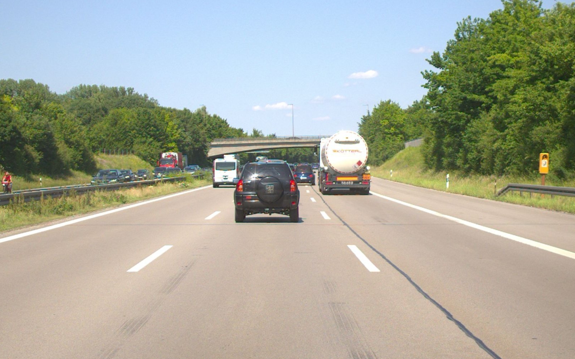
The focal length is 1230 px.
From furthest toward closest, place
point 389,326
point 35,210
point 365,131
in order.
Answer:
point 365,131, point 35,210, point 389,326

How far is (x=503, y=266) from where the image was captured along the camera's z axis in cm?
1866

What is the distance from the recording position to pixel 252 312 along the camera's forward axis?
1288 centimetres

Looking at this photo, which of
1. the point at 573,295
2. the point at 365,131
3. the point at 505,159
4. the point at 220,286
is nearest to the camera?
the point at 573,295

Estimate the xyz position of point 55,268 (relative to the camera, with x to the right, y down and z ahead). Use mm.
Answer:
(-3485, 1329, 18400)

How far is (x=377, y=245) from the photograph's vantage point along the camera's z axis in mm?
23799

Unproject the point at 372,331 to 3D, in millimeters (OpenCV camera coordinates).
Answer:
(791, 1407, 11398)

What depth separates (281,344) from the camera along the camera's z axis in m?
10.6

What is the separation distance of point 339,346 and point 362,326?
1.51m

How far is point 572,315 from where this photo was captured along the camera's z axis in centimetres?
1260

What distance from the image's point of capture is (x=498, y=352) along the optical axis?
10081mm

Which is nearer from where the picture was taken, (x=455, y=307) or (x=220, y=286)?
(x=455, y=307)

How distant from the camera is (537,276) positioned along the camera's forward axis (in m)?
17.0

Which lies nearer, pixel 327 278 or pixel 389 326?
pixel 389 326

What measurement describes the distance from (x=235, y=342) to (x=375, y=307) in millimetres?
3085

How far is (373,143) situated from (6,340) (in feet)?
176

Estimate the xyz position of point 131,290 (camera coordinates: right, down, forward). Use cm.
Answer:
(-192, 137, 1515)

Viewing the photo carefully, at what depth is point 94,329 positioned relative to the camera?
11.6 meters

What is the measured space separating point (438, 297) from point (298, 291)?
182cm

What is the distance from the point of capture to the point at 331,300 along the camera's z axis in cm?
1392

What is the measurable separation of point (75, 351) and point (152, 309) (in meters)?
3.03

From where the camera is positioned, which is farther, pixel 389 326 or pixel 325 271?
pixel 325 271

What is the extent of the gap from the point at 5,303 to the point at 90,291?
1402 mm
